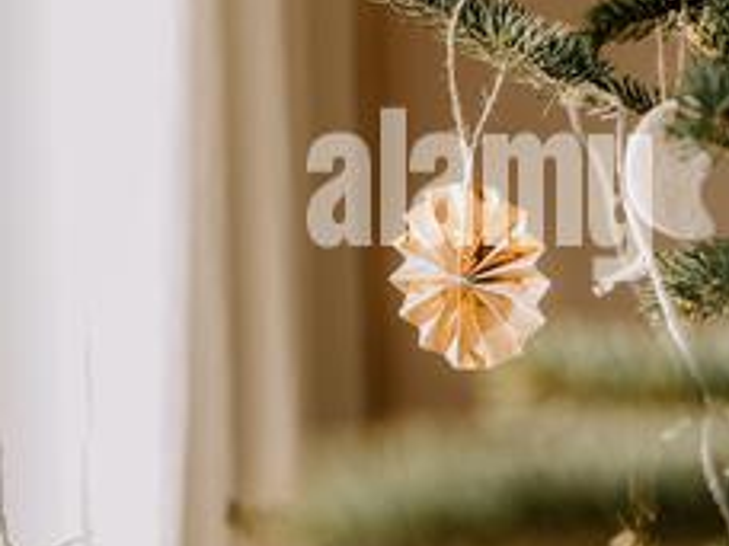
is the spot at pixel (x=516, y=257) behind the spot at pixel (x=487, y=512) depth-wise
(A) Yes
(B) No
A
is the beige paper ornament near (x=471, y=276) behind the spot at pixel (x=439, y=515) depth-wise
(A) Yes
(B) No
A
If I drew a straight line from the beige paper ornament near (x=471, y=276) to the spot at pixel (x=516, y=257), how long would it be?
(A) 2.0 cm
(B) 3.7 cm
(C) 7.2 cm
A
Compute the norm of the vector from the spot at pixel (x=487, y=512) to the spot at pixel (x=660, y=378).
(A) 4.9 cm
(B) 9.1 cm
B
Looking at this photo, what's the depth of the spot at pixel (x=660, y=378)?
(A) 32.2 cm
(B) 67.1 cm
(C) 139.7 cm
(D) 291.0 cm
B
